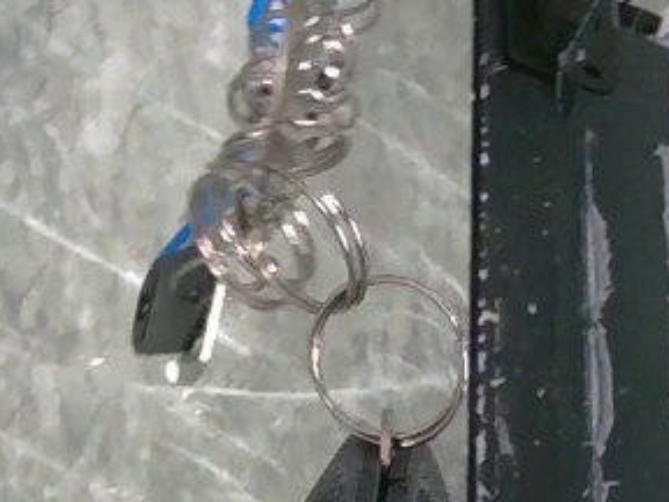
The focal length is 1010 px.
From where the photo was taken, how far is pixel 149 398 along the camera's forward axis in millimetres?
394

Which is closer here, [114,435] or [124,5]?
[114,435]

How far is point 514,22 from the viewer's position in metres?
0.530

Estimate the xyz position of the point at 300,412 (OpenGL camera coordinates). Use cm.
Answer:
(-1.3, -6.7, -41.6)

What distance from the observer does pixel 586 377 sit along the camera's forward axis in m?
0.476

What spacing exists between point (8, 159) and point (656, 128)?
0.340m

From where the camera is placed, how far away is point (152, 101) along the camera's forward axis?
43.9 cm

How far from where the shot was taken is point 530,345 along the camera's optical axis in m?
0.472

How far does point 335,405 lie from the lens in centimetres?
41.6

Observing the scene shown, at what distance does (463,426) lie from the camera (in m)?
0.444

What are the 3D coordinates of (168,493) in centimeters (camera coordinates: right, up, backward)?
(-6.2, -9.3, -38.3)

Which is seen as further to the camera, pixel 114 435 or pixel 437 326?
pixel 437 326

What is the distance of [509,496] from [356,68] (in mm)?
213

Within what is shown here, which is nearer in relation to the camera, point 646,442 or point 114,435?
point 114,435

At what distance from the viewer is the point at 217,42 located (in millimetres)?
462

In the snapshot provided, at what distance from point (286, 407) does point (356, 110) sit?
0.478 ft

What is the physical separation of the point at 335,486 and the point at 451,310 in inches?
13.43

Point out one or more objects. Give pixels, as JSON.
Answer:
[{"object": "thin grey ring", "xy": [386, 359]}]
